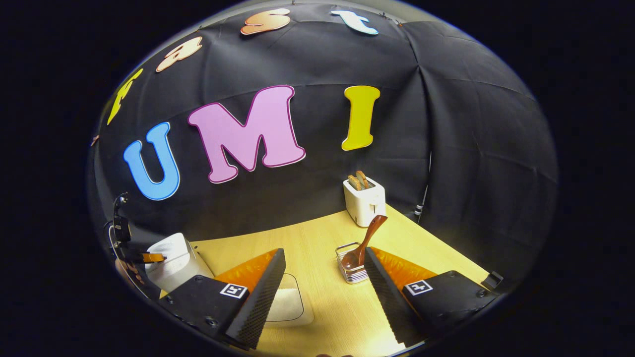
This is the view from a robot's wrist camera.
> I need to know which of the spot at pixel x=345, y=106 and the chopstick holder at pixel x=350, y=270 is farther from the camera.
The spot at pixel x=345, y=106.
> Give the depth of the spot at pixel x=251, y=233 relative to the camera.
Approx. 27.5 inches.
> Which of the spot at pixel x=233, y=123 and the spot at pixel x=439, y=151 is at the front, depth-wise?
The spot at pixel x=233, y=123.
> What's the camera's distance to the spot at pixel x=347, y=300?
Approx. 12.0 inches.
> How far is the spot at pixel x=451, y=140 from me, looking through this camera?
Approx. 20.9 inches.
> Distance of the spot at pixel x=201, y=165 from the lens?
Approx. 17.5 inches.
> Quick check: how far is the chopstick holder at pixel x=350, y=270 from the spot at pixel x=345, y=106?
Approx. 23.8 inches.
